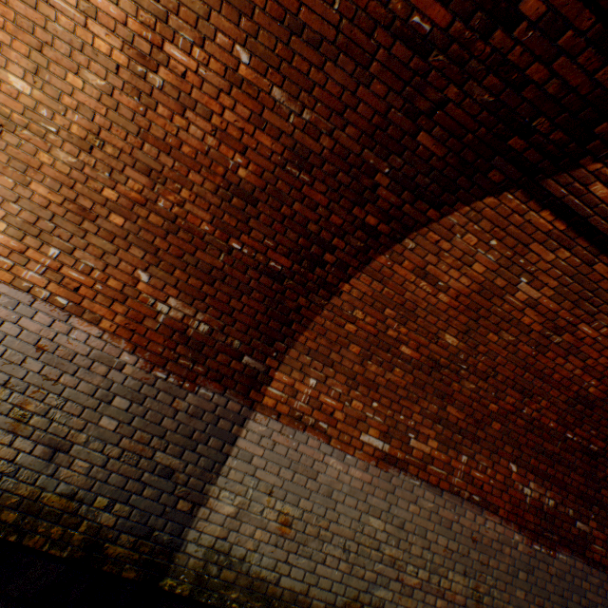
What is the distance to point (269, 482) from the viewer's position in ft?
9.87

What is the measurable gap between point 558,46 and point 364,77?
1.21m

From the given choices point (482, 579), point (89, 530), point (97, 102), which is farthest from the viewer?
point (482, 579)

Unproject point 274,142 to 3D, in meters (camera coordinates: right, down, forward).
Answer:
(-0.28, -1.51, 2.84)

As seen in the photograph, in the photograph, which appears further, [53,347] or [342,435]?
[342,435]

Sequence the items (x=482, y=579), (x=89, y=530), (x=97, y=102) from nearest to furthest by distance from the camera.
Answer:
(x=89, y=530) → (x=97, y=102) → (x=482, y=579)

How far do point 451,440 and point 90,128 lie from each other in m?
5.13

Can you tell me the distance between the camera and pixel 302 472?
10.3 feet

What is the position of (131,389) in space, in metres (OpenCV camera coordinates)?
(-1.59, 0.79, 2.80)

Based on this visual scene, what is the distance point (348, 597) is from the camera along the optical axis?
300 cm

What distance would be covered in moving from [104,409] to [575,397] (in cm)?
547

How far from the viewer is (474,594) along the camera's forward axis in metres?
3.44

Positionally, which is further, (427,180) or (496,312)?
(496,312)

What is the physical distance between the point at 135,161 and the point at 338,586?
461cm

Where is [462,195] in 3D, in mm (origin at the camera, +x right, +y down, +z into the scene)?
(1475, -1014, 2834)

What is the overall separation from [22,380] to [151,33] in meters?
3.08

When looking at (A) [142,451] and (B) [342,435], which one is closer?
(A) [142,451]

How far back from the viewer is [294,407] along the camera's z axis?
3238 millimetres

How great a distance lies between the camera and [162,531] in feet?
8.66

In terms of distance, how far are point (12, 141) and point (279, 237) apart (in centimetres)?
258

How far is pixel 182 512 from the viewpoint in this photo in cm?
272

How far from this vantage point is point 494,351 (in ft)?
12.2

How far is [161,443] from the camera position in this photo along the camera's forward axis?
2.79m
